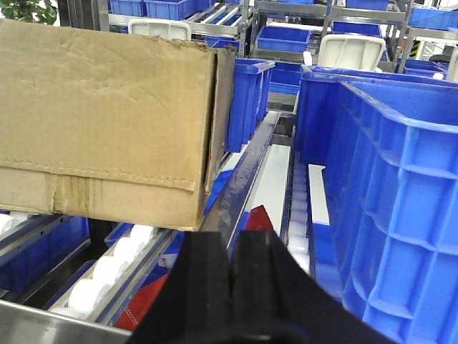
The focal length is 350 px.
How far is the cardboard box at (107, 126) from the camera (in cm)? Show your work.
Real span ≈ 19.5 cm
Endpoints: (97, 217), (118, 34)
Span in the image = √((118 - 97)² + (217 - 34)²) = 184 px
Distance from the camera = focal length · real span / span in the image = 350 · 19.5 / 184 = 37.1 cm
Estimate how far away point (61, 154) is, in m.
0.366
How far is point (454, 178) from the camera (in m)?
0.216
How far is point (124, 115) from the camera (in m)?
0.348
